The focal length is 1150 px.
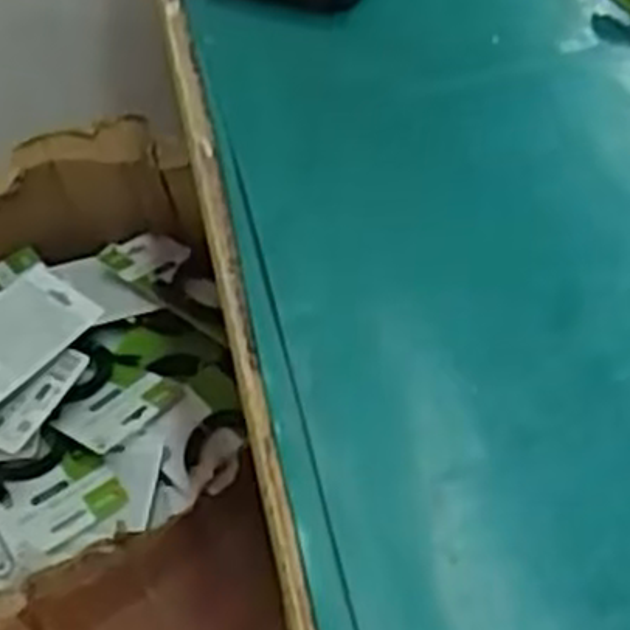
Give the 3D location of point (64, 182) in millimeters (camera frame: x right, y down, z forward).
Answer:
(-228, -121, 1069)

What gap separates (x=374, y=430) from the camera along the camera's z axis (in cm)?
36.7

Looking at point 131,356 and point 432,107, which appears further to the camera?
point 131,356

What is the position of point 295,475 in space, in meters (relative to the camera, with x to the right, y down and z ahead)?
(-0.006, 0.050, 0.361)

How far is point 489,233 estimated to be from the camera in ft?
1.352

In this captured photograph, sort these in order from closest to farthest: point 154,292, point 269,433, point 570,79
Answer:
point 269,433
point 570,79
point 154,292

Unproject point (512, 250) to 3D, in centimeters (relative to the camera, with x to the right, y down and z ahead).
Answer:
(7.0, -2.3, 40.6)

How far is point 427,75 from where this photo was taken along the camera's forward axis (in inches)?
18.90

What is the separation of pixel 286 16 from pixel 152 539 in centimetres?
42.4

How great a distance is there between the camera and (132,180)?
3.512 ft

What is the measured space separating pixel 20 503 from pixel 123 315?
201 millimetres

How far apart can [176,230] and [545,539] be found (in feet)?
2.636

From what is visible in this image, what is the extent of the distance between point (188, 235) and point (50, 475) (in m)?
0.269

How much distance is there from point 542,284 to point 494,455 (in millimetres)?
71

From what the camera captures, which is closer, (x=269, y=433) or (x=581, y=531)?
(x=581, y=531)

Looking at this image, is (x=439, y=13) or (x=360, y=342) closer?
(x=360, y=342)

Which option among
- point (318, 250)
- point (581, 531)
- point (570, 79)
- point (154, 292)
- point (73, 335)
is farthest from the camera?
point (154, 292)

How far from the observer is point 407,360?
0.382 m

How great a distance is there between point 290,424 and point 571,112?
0.178 metres

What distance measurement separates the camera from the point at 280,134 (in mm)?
476

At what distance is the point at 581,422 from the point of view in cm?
35.9

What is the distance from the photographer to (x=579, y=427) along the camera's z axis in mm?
358

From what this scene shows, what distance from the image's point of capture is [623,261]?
396 millimetres
